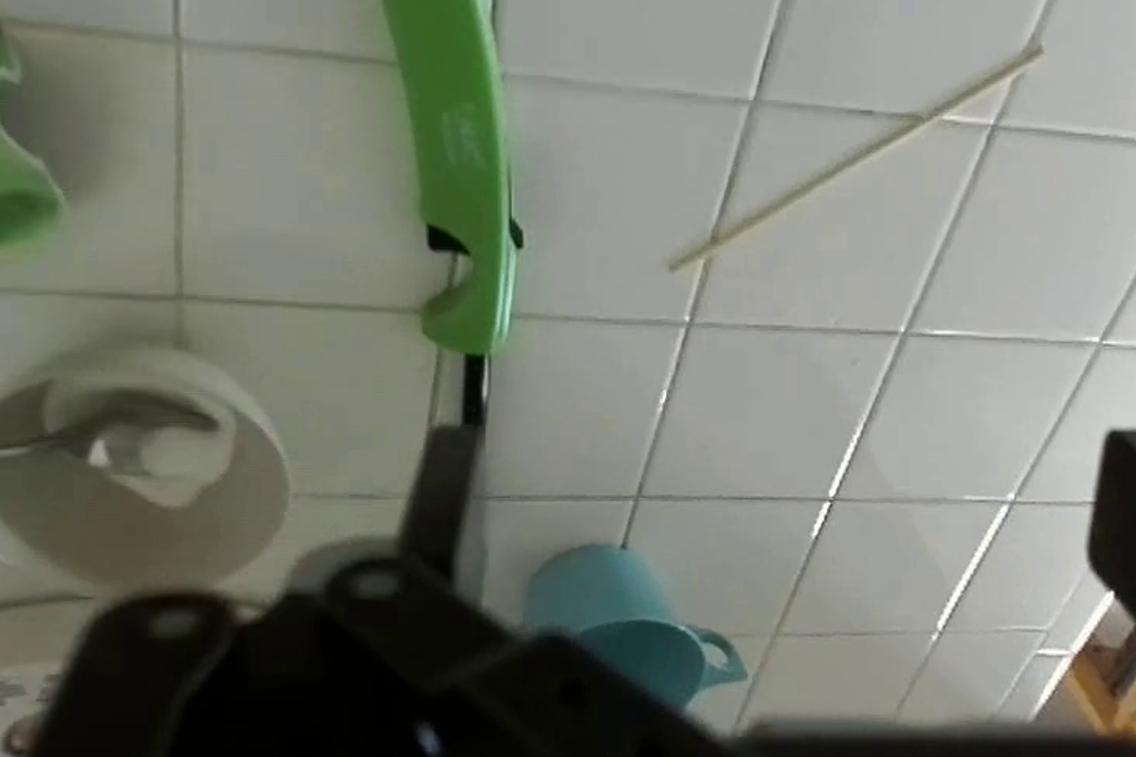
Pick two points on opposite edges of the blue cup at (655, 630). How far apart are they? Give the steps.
True span: about 11.8 cm
Edge pixels: (540, 568), (743, 678)
Span in the image = sqrt((743 - 540)^2 + (678 - 568)^2) = 231 px
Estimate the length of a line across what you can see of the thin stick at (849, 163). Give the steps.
True span: about 17.9 cm
Edge pixels: (672, 269), (1041, 50)
Span in the image = sqrt((1041 - 672)^2 + (269 - 50)^2) = 429 px
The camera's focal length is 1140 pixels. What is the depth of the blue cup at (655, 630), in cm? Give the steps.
Depth = focal length * true span / span in the image = 1140 * 11.8 / 231 = 58.2 cm
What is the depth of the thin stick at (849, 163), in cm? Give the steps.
Depth = focal length * true span / span in the image = 1140 * 17.9 / 429 = 47.6 cm
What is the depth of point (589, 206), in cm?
48.2
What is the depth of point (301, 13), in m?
0.411
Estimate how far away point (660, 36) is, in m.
0.443
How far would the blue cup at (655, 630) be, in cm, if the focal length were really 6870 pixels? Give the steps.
Depth = focal length * true span / span in the image = 6870 * 11.8 / 231 = 350.9 cm
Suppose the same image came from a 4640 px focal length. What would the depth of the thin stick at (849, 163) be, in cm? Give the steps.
Depth = focal length * true span / span in the image = 4640 * 17.9 / 429 = 193.6 cm
